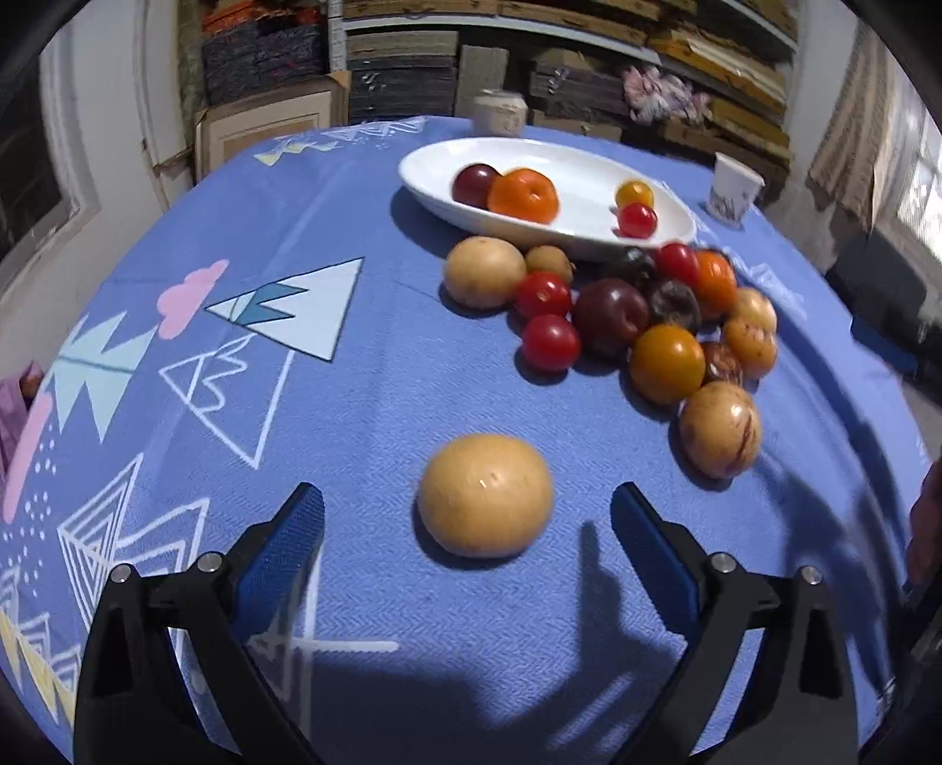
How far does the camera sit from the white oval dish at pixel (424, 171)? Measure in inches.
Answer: ~10.8 inches
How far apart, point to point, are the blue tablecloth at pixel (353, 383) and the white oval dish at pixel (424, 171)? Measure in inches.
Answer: ~8.6 inches
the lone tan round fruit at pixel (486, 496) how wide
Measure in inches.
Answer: ~1.7 inches
